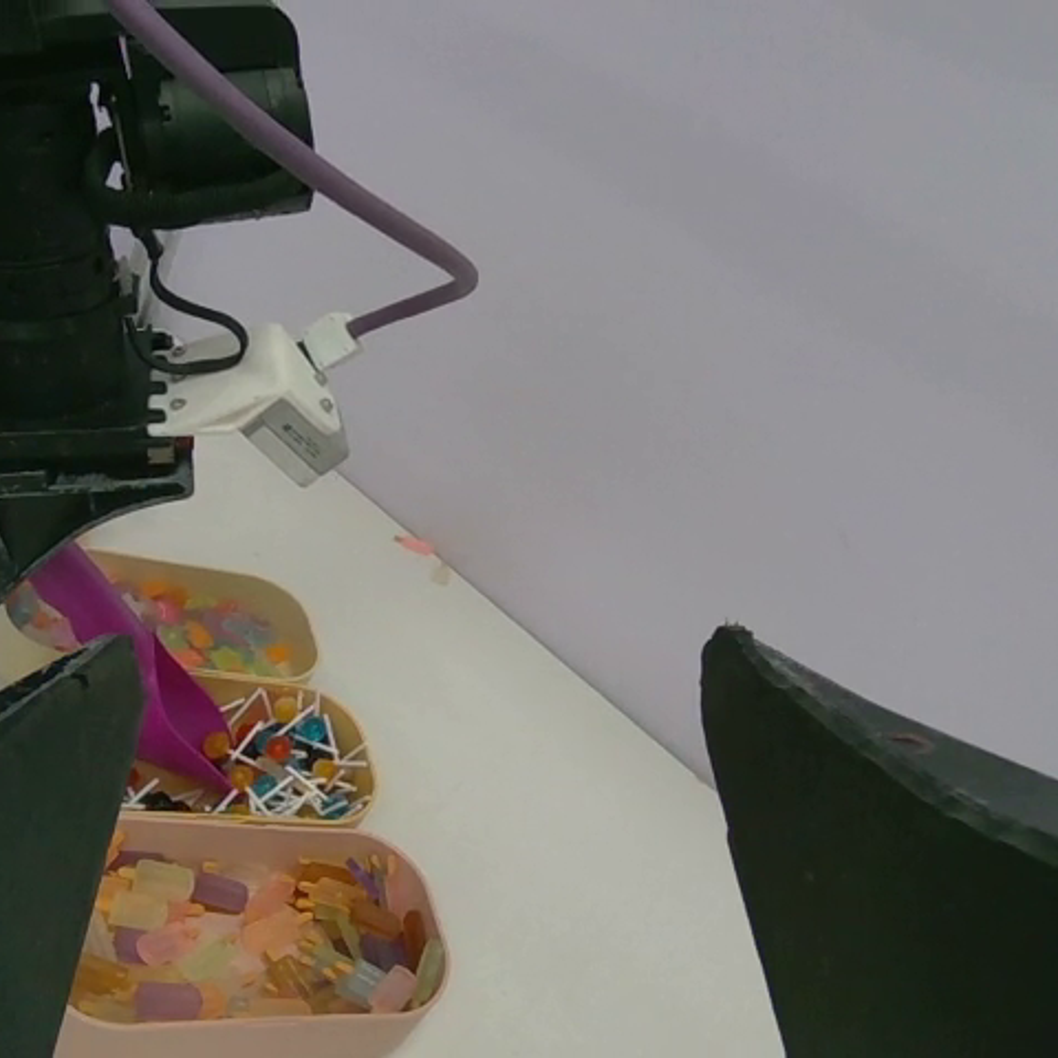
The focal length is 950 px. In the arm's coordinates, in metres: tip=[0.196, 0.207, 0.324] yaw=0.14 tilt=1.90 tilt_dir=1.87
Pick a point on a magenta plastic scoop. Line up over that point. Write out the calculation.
Magenta plastic scoop: at (181, 721)
Going straight down, the gripper lands: below the picture
Gap right in the picture: about -0.019 m
Gap up in the picture: about 0.266 m
Picture right, in the arm's axes = (cos(yaw), sin(yaw)) = (cos(0.14), sin(0.14)) = (0.990, 0.140)
Picture up, in the arm's axes = (-sin(yaw), cos(yaw)) = (-0.140, 0.990)
Move = gap right * picture right + gap up * picture up = -0.019 * (0.990, 0.140) + 0.266 * (-0.140, 0.990) = (-0.056, 0.261) m
Target = tip + move = (0.196, 0.207) + (-0.056, 0.261) = (0.140, 0.468) m
Distance to move = sqrt((-0.056)^2 + 0.261^2) = 0.267 m
Lined up before the move (within 0.02 m)? 0.267 >= 0.02, so no
